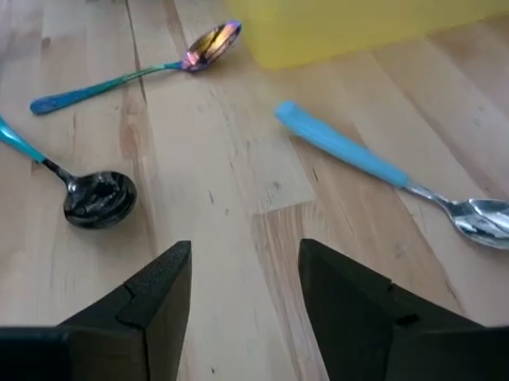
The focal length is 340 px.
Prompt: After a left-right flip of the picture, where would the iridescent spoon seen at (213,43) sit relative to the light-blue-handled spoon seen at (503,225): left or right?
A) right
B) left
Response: A)

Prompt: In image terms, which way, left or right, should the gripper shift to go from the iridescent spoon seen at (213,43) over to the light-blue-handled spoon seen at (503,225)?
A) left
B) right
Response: B)

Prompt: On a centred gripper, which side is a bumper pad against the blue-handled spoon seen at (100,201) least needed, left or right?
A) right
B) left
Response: A)

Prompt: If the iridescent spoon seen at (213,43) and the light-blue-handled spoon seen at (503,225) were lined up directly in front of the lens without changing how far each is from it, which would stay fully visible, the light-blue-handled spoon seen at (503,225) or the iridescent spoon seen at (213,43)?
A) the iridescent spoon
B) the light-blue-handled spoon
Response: B)

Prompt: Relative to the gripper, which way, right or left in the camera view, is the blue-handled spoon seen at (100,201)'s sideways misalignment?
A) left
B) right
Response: A)

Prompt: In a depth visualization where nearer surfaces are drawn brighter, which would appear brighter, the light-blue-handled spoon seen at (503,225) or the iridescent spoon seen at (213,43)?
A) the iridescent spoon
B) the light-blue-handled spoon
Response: B)

